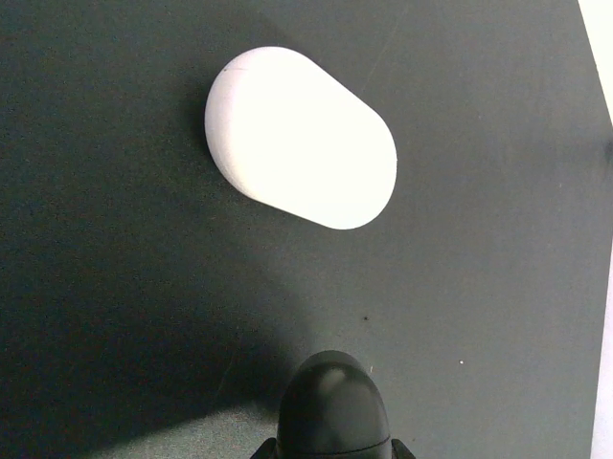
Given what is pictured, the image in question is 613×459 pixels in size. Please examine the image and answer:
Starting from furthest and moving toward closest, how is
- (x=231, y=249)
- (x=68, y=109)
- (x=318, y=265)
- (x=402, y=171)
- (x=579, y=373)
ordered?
(x=579, y=373) → (x=402, y=171) → (x=318, y=265) → (x=231, y=249) → (x=68, y=109)

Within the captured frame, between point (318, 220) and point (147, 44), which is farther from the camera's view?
point (318, 220)

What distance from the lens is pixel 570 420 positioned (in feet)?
1.59

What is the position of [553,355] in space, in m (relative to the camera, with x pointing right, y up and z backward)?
(0.245, -0.125, -0.394)

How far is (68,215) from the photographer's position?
88mm

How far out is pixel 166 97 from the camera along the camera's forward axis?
10.1cm

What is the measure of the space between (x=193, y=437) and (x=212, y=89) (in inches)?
3.50

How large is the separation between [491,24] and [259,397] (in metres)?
0.24

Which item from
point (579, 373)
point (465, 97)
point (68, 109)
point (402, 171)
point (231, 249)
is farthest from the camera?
point (579, 373)

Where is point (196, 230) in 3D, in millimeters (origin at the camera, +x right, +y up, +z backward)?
(-28, 0, -109)

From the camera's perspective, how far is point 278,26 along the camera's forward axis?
124 millimetres

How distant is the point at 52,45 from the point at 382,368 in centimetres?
15.5

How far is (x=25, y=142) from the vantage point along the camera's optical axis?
8.2 cm

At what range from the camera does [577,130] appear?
42.0 centimetres

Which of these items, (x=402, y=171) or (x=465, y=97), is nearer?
(x=402, y=171)

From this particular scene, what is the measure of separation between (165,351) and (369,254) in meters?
0.09

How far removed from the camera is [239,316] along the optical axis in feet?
0.39

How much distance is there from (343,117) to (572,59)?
15.52 inches

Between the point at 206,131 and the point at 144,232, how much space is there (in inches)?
1.10

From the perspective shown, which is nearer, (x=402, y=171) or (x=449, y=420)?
(x=402, y=171)

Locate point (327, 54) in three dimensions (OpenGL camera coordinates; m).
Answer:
(0.007, 0.058, -0.139)

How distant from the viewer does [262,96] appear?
0.316 feet

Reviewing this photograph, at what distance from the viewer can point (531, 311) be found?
33.0 cm
